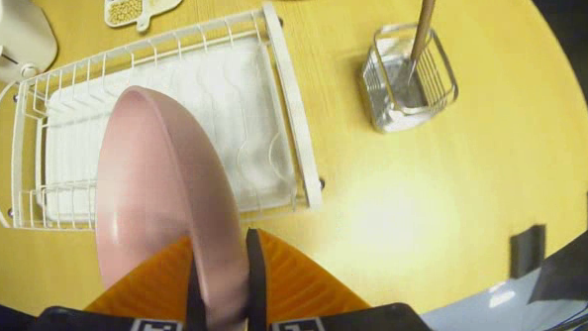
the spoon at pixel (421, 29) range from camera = 29.0 centimetres.
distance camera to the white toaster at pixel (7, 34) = 29.8 centimetres.
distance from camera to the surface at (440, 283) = 34.4 centimetres.
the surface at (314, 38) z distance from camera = 40.6 centimetres.
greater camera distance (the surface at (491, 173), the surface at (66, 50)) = The surface at (66, 50).
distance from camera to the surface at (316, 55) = 40.1 centimetres.
